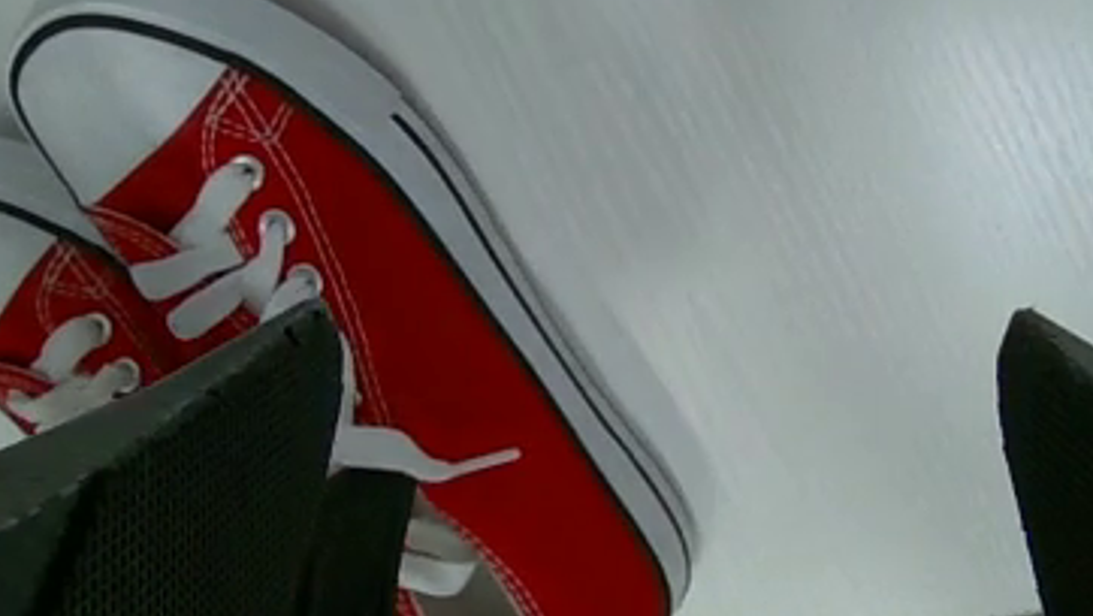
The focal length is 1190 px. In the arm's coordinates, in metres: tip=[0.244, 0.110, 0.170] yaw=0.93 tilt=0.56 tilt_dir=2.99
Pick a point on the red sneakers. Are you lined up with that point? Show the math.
Red sneakers: pixel (366, 330)
Where the gripper would land: (860, 35)
Error right in the image ≈ -0.114 m
Error up in the image ≈ -0.073 m
Image right, in the arm's axes = (cos(yaw), sin(yaw)) = (cos(0.93), sin(0.93)) = (0.598, 0.802)
Image up, in the arm's axes = (-sin(yaw), cos(yaw)) = (-0.802, 0.598)
Move = error right × image right + error up × image up = -0.114 × (0.598, 0.802) + (-0.073) × (-0.802, 0.598) = (-0.010, -0.135) m
New position = tip + move = (0.244, 0.110) + (-0.010, -0.135) = (0.234, -0.025) m
Length of the move = √((-0.010)² + (-0.135)²) = 0.135 m
Lined up (within 0.02 m)? 0.135 ≥ 0.02, so no
